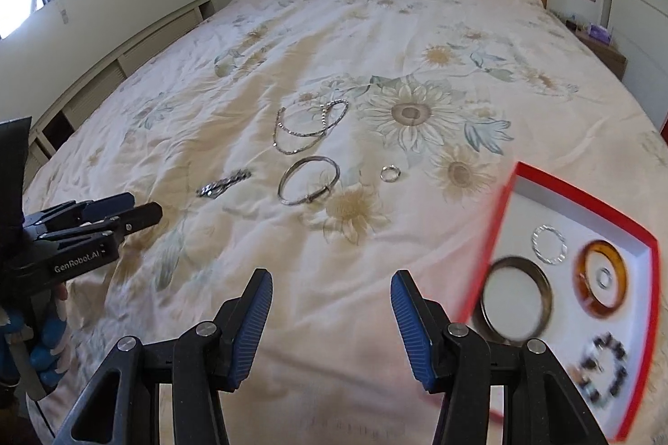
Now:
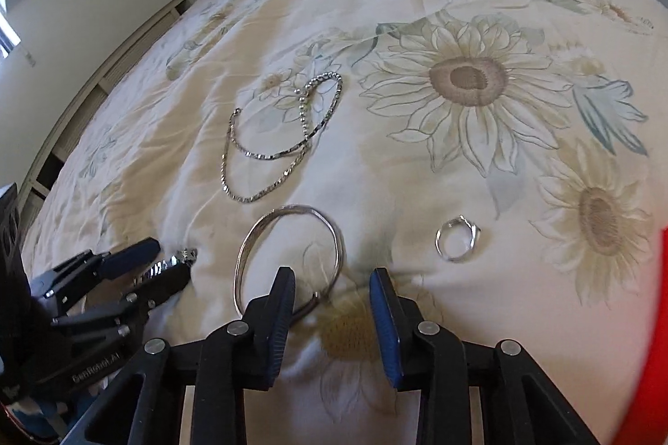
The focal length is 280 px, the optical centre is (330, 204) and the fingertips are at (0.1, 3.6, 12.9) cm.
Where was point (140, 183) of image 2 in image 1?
[211, 133]
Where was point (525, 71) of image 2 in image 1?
[441, 112]
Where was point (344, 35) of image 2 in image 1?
[351, 79]
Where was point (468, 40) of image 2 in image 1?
[418, 94]
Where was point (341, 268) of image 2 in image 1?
[337, 179]
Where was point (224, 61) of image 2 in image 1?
[273, 76]
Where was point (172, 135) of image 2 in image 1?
[236, 112]
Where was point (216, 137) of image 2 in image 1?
[269, 119]
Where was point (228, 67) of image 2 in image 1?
[276, 81]
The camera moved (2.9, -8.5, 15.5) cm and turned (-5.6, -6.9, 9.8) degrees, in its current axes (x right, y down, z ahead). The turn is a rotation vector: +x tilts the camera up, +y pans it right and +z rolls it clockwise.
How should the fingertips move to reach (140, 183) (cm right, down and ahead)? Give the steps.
In image 1: (211, 133)
Lens distortion: too large to triangulate
Estimated depth ≈ 21.3 cm
Right of the camera ≈ -17.5 cm
Down from the camera ≈ -1.9 cm
From the fingertips = (right, down, depth) - fingertips = (-17.5, -1.9, 21.3) - (0.1, 3.6, 12.9) = (-17.6, -5.5, 8.4) cm
Between the fingers? no
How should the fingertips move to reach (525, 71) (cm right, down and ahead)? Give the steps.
In image 1: (441, 112)
Lens distortion: too large to triangulate
Estimated depth ≈ 12.8 cm
Right of the camera ≈ 12.2 cm
Down from the camera ≈ -8.3 cm
From the fingertips = (right, down, depth) - fingertips = (12.2, -8.3, 12.8) - (0.1, 3.6, 12.9) = (12.1, -11.9, -0.1) cm
Between the fingers? no
